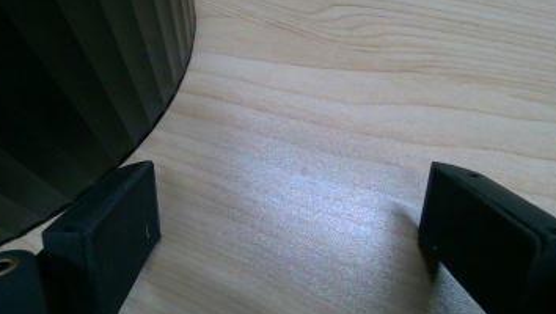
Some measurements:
which farther point [407, 93] or point [296, 186] - Point [407, 93]
point [71, 16] depth value - 2.6 inches
measured depth of point [124, 313] - 3.5 inches
distance camera to point [354, 236] - 4.0 inches
measured distance point [71, 16] to point [407, 93] - 4.3 inches
camera range to point [349, 198] - 4.3 inches
point [178, 154] camera range - 4.4 inches
3D distance between point [124, 313] and point [296, 186] - 2.4 inches
